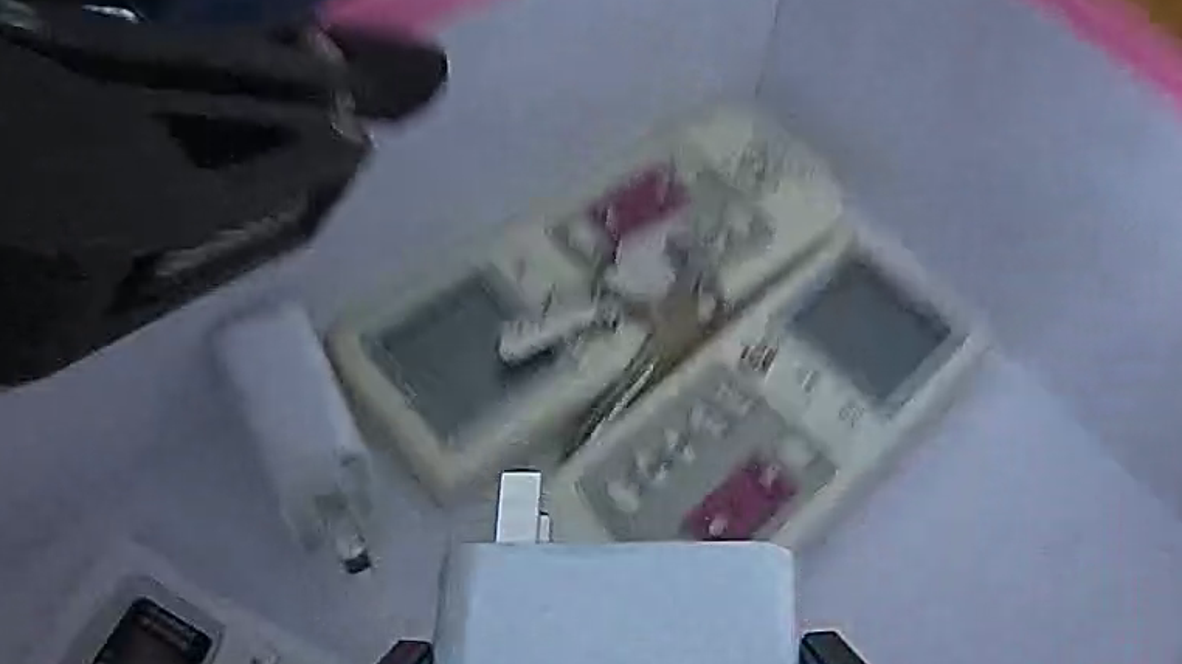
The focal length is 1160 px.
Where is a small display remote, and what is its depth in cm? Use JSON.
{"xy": [149, 661], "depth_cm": 23.2}
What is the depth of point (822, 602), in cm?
26.4
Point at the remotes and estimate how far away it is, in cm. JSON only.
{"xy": [565, 292], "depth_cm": 28.5}
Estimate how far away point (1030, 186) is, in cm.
27.1
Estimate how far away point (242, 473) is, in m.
0.262
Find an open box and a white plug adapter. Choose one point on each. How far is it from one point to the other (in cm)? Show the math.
Open box: at (1170, 56), depth ≈ 22.2 cm
White plug adapter: at (287, 397), depth ≈ 23.6 cm
Difference across the image ≈ 20.2 cm
Depth difference = 23.6 − 22.2 = 1.4 cm
Straight-line distance = √(difference across the image² + depth difference²) = √(20.2² + 1.4²) = 20.2 cm
